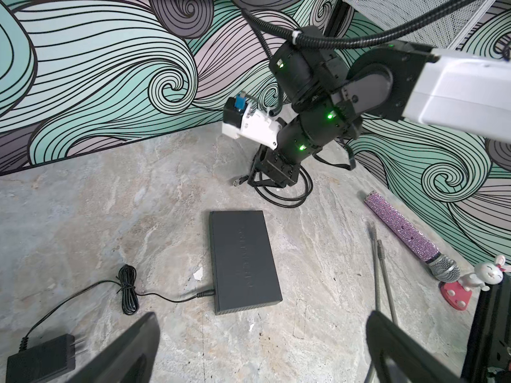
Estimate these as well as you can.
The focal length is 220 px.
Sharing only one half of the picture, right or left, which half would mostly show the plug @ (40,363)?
left
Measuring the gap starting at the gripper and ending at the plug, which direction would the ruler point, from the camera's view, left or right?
left
